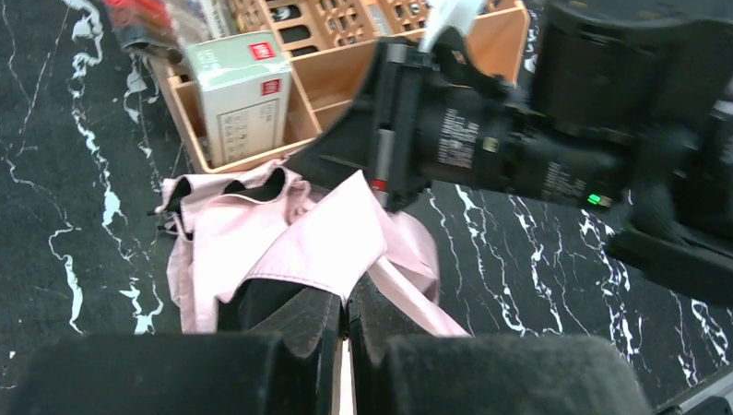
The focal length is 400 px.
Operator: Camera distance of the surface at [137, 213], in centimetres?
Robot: Looks like 30.9 cm.
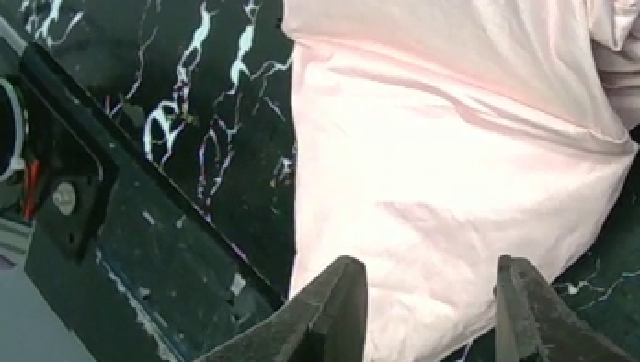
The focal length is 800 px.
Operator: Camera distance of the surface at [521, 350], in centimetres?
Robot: Looks like 10.0 cm.
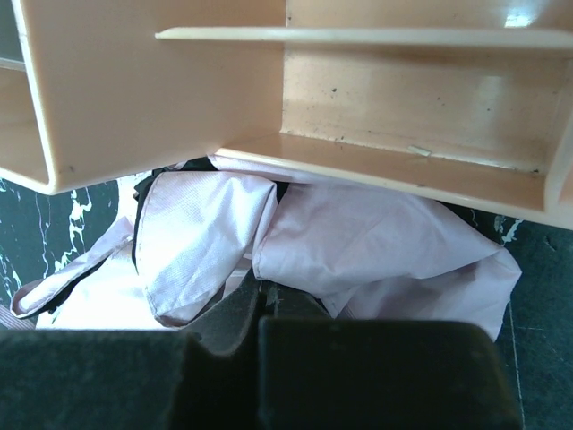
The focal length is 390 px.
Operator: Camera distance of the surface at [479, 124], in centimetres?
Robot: Looks like 9.9 cm.
